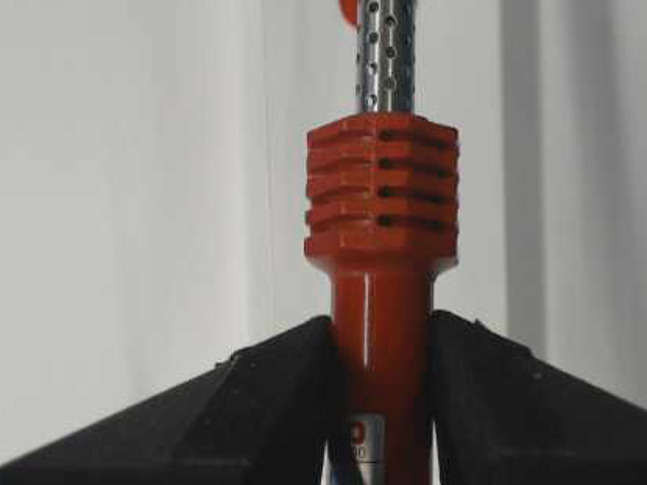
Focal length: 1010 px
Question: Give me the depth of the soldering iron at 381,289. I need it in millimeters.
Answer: about 152 mm

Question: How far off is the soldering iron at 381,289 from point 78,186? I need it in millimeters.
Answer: about 129 mm

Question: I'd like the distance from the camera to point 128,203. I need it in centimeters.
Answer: about 25.9 cm

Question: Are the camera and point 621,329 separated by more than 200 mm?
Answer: yes

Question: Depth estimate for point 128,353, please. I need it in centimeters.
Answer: about 26.2 cm

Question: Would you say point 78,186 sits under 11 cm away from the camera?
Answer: no

